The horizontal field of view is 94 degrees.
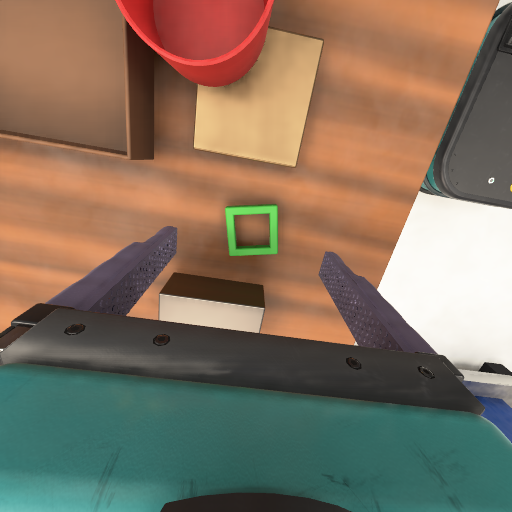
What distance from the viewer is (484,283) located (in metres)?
1.249

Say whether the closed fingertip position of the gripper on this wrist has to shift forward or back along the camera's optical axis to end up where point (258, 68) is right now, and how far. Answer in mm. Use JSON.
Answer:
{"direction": "back", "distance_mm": 31}

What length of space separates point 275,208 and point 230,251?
0.062 m

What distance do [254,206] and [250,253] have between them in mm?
47

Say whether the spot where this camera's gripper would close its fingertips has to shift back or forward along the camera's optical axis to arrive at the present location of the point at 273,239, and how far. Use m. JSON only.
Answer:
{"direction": "forward", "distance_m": 0.025}

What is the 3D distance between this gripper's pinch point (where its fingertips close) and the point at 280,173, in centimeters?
7.9

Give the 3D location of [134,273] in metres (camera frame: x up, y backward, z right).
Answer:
(-0.009, -0.127, -0.065)

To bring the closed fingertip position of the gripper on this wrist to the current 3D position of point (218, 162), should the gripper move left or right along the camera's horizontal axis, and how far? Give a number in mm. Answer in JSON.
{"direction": "left", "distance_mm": 30}

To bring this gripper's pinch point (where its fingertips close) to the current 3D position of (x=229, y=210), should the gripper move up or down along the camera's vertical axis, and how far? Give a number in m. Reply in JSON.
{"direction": "up", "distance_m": 0.039}

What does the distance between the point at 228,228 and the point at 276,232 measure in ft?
0.154

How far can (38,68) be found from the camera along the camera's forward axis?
0.604 feet

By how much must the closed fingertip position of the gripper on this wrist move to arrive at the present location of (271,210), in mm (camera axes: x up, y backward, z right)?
(39, -14, 19)

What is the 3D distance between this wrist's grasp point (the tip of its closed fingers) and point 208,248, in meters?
0.060

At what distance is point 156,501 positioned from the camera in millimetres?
37

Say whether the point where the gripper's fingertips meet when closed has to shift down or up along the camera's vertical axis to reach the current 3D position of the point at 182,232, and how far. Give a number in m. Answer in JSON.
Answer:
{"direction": "up", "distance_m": 0.020}

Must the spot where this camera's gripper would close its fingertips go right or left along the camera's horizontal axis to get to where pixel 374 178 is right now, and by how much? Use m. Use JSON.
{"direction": "right", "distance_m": 0.116}

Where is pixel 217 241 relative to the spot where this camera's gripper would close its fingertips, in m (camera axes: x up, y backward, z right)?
(0.012, -0.036, -0.035)

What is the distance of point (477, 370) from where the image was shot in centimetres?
149.2

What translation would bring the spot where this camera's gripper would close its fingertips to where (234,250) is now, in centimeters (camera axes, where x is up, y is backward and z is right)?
(0.2, -2.9, -1.7)

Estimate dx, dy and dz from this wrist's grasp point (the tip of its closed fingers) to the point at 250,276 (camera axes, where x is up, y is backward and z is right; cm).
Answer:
(-2.6, -5.2, -0.2)
